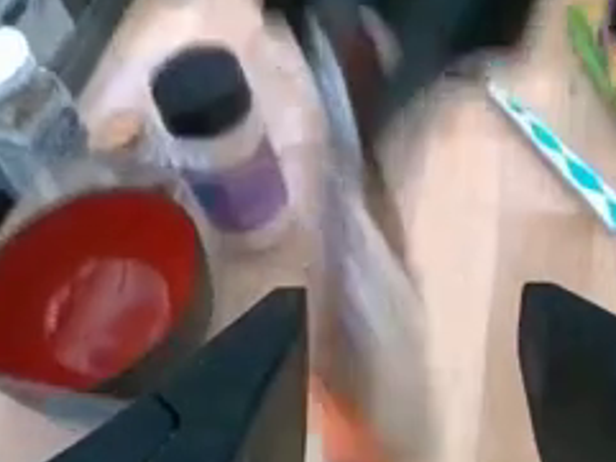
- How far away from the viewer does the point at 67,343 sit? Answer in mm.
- Roughly 405 mm
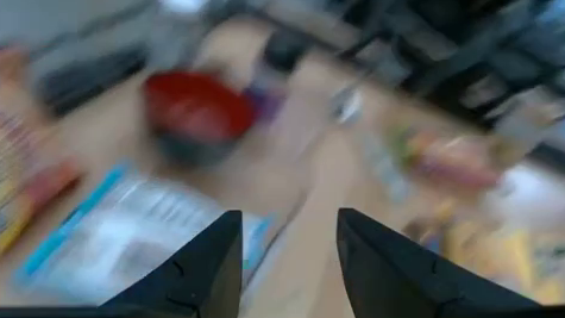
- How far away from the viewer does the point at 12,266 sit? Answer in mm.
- Roughly 250 mm
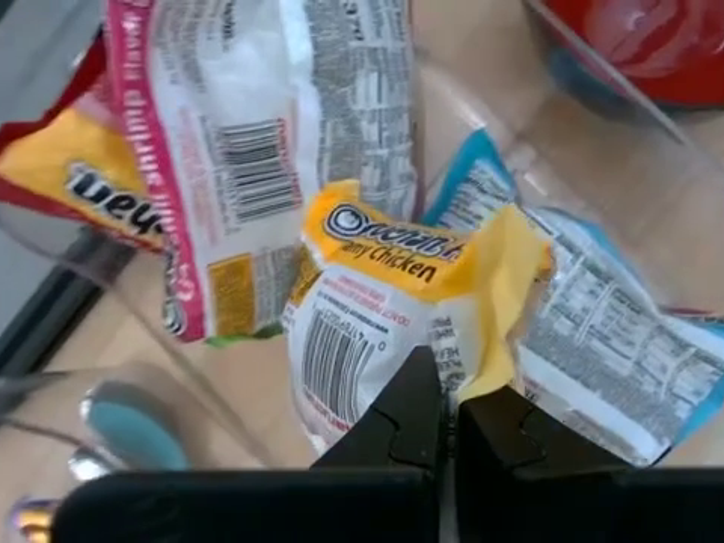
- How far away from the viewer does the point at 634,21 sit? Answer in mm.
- Roughly 191 mm
